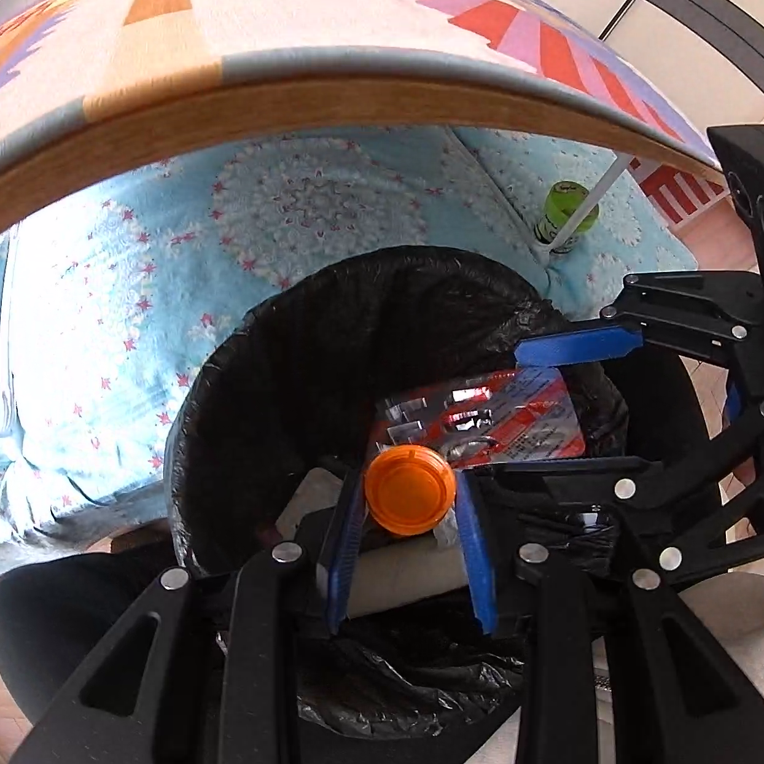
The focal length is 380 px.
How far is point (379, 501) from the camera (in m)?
0.121
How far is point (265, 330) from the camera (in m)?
0.146
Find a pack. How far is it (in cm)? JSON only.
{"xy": [491, 414], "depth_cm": 15.6}
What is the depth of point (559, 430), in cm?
14.8
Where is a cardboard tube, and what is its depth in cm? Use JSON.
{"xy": [400, 574], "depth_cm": 24.8}
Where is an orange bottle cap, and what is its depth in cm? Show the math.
Position in the image: (408, 489)
Opposite edges: (402, 445), (418, 534)
Size in the image = √((418 - 402)² + (534 - 445)²) = 90 px
Physical size ≈ 3.1 cm
Depth = focal length × physical size / size in the image = 380 × 3.1 / 90 = 13.1 cm
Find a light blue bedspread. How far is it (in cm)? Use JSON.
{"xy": [111, 313], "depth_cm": 25.3}
